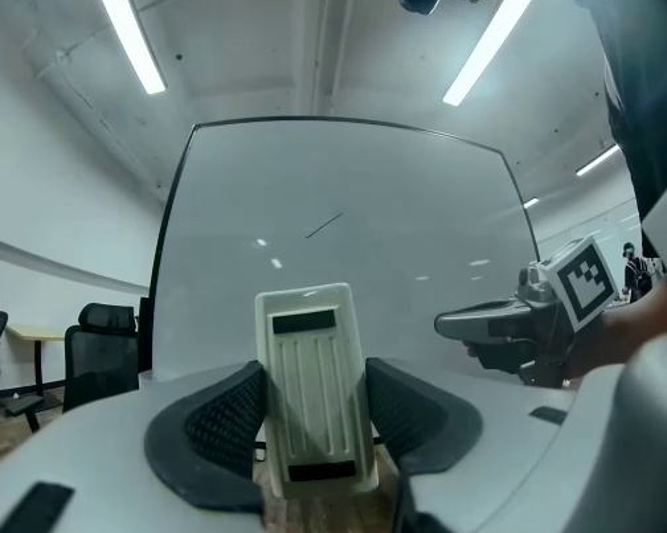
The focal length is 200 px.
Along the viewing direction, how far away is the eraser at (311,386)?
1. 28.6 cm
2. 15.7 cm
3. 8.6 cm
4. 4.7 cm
3
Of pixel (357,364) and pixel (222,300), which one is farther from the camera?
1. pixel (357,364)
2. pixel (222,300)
2
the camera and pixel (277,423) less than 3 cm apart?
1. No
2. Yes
1
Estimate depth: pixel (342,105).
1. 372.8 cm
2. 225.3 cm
2
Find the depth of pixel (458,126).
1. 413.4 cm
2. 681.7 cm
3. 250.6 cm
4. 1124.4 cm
3
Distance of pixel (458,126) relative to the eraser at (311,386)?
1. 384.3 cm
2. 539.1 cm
1
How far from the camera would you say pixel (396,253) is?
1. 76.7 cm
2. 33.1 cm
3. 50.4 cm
3
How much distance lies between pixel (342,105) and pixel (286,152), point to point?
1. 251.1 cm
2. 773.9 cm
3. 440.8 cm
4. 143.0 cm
1
